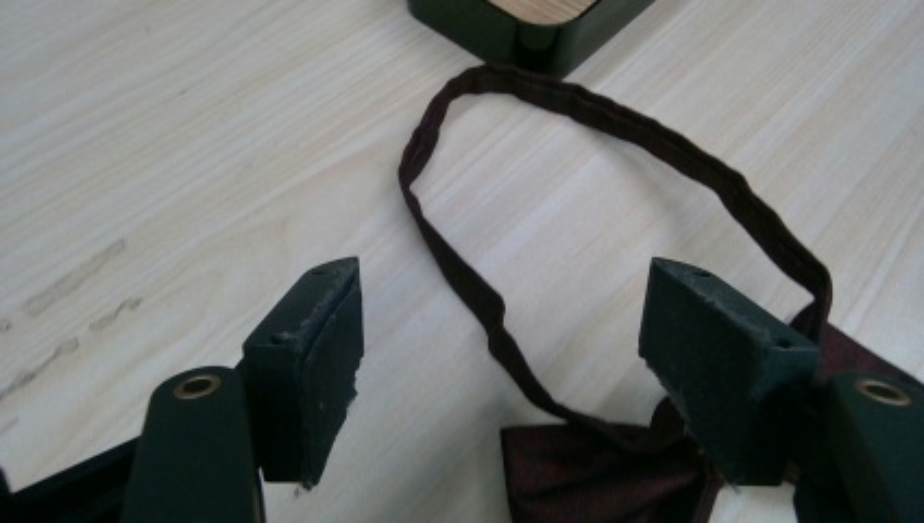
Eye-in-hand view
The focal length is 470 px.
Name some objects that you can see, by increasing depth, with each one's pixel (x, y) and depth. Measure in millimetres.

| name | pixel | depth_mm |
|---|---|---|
| dark maroon bow tie | [587, 467] | 135 |
| dark green box | [480, 27] | 202 |

